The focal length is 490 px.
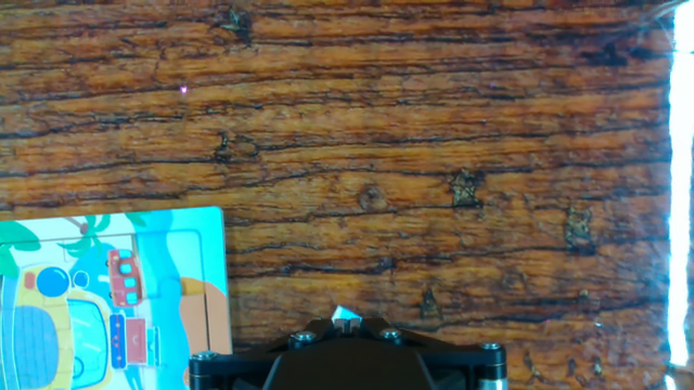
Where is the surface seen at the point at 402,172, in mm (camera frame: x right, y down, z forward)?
(33, -19, 310)

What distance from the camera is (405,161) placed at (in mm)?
309

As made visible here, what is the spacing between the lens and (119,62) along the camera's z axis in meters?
0.302

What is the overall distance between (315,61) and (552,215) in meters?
0.179

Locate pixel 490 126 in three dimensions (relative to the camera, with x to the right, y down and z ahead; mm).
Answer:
(88, -48, 311)

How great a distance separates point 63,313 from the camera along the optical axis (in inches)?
11.74

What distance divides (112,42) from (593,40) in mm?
300

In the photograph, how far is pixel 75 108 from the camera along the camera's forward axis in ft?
0.988

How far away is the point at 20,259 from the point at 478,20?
0.318 meters

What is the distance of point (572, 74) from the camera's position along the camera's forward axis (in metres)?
0.312

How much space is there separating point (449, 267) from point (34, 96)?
278 mm

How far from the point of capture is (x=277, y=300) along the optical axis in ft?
1.012

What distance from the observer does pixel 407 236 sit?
311 millimetres

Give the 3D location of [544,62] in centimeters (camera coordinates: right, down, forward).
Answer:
(12.2, -8.8, 31.1)

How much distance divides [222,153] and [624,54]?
262 mm

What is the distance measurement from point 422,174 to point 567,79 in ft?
0.361

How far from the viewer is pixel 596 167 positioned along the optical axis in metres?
0.314

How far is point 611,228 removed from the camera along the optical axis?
1.034 ft
